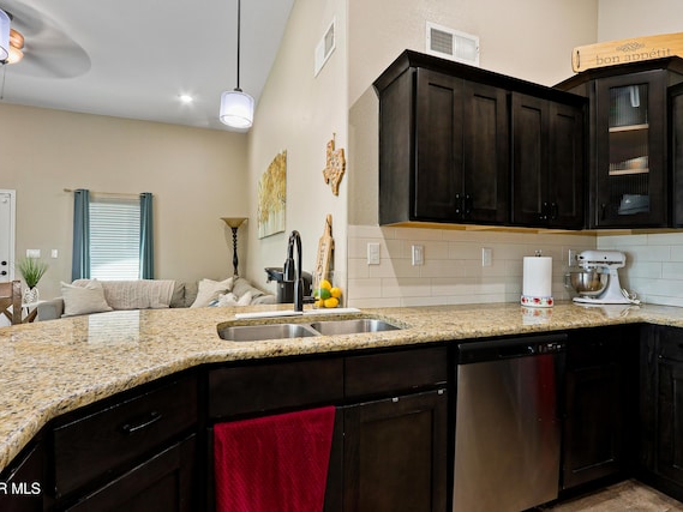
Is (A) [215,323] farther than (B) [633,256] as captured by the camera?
No

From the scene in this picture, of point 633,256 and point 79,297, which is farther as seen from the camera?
point 79,297

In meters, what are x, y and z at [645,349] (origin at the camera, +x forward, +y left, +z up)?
(1.91, -1.59, -0.49)

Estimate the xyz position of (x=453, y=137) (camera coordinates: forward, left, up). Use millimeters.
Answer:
(1884, -576, 614)

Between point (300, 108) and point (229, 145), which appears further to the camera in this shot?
point (229, 145)

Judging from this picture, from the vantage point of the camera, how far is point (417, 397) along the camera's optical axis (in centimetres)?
144

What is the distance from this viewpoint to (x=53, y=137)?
5.25 metres

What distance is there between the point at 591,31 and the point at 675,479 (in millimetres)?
3032

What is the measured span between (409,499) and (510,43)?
110 inches

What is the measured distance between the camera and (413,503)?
1.44 m

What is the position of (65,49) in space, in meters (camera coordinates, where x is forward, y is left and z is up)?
(3.75, 2.84, 2.13)

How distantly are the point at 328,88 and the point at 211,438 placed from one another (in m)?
2.11

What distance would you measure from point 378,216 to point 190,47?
10.1 feet

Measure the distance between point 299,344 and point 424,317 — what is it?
807mm

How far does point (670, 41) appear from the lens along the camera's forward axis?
2.12 metres

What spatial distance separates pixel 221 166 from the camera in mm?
6106

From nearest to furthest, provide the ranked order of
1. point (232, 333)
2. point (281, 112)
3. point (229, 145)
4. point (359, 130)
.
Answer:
point (232, 333), point (359, 130), point (281, 112), point (229, 145)

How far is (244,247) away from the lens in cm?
619

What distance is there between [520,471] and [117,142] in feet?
20.9

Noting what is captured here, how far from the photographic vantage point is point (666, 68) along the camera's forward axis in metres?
2.10

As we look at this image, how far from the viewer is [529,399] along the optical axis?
5.38 ft

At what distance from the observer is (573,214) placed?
2229mm

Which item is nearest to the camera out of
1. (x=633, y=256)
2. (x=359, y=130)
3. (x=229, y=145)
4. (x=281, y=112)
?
(x=359, y=130)
